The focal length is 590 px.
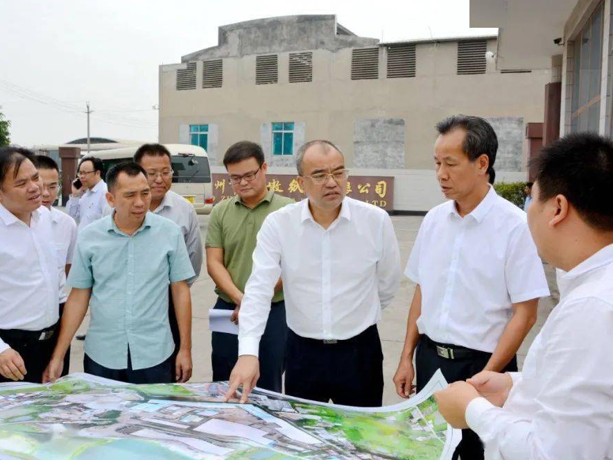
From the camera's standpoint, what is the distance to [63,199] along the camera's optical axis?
19739 mm

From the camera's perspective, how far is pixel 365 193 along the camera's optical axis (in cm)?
1978

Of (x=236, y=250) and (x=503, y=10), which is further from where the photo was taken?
(x=503, y=10)

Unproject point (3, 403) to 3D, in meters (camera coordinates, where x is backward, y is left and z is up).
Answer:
(-1.66, 0.86, -0.49)

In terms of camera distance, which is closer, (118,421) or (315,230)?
(118,421)

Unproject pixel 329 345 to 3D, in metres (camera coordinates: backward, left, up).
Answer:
(-2.20, -0.08, -0.43)

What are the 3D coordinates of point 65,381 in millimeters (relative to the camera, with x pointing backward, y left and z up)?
(-1952, 803, -503)

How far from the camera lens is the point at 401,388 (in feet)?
7.11

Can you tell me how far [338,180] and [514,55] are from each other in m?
7.64

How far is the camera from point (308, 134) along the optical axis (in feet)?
66.8

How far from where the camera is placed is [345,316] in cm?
218

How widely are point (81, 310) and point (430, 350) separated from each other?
4.52ft

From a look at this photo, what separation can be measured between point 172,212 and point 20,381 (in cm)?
130

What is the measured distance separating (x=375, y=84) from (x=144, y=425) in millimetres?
19112

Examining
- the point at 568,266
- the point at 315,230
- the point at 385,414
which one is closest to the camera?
the point at 568,266

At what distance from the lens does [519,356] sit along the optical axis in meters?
4.42

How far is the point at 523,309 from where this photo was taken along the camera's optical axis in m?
1.91

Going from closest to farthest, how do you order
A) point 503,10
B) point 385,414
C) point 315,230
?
point 385,414
point 315,230
point 503,10

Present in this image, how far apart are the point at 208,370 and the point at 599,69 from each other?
4.35 m

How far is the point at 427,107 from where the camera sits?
1895 cm

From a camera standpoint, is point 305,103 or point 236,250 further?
point 305,103

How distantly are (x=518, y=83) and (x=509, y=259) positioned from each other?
683 inches

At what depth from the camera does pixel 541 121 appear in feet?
57.4
